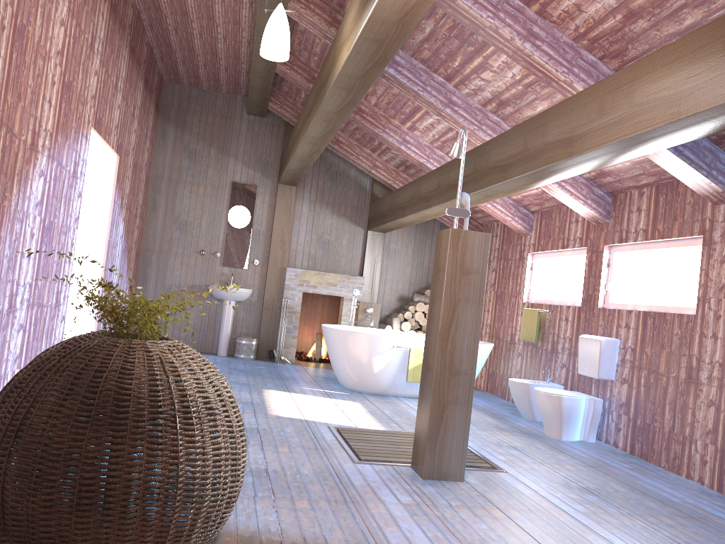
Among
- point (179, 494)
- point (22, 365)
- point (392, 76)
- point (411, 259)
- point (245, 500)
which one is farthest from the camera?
point (411, 259)

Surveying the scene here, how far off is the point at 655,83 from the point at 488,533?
2291mm

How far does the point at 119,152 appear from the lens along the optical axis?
20.8 feet

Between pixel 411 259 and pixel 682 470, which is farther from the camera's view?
pixel 411 259

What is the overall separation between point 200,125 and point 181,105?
0.37 meters

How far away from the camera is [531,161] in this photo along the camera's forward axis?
426 centimetres

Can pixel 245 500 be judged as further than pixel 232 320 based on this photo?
No

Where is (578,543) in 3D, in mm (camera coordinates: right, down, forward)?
(996, 1251, 2892)

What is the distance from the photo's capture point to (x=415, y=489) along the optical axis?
3.43 metres

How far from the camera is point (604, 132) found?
3442mm

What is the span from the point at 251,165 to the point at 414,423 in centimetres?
492

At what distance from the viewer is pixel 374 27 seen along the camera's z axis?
3.39m

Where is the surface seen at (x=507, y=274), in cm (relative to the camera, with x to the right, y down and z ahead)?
(181, 3, 781)

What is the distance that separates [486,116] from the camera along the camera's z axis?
5564 mm

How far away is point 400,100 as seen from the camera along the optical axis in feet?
21.1

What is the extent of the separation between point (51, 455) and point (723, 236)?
433 centimetres

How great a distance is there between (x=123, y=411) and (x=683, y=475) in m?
4.05

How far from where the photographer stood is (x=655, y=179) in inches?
201

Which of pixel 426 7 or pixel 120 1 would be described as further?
pixel 120 1

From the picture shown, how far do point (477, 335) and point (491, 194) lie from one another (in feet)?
5.99

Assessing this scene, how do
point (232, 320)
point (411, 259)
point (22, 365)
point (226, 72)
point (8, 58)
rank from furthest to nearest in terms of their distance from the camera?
point (411, 259), point (232, 320), point (226, 72), point (22, 365), point (8, 58)

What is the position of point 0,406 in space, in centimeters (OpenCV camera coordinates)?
(-124, 46, 214)

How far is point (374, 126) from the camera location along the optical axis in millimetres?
6940
